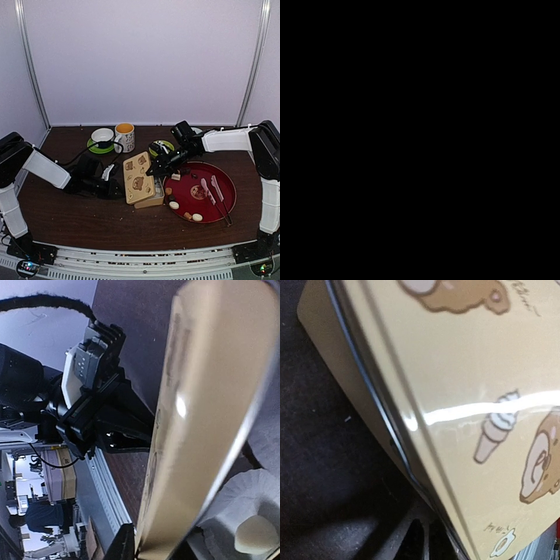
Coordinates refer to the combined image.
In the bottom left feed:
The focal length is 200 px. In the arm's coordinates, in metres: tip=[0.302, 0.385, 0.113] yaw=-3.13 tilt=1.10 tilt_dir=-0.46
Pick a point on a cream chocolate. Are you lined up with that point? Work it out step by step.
Cream chocolate: pixel (254, 536)
Where the gripper would land, going straight down: (250, 492)
Gap right in the picture ≈ 0.017 m
Gap up in the picture ≈ -0.028 m
Picture right, in the arm's axes = (cos(yaw), sin(yaw)) = (cos(-3.13), sin(-3.13)) = (-1.000, -0.012)
Picture up, in the arm's axes = (-sin(yaw), cos(yaw)) = (0.012, -1.000)
Move = gap right × picture right + gap up × picture up = 0.017 × (-1.000, -0.012) + (-0.028) × (0.012, -1.000) = (-0.017, 0.028) m
Target = tip + move = (0.302, 0.385) + (-0.017, 0.028) = (0.285, 0.413) m
Length of the move = √((-0.017)² + 0.028²) = 0.033 m
Lined up (within 0.02 m)? 0.033 ≥ 0.02, so no
